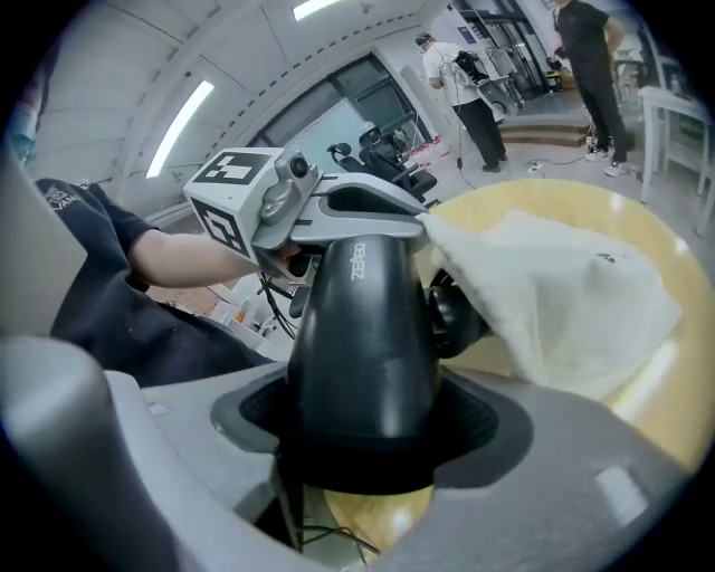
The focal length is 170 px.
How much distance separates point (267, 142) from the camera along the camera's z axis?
8.347ft

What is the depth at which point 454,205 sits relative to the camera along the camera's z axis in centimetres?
34.8

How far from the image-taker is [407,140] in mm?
2776

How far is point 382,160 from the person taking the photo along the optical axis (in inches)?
55.58

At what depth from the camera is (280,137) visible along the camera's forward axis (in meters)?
2.545

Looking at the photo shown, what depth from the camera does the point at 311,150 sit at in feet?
9.069
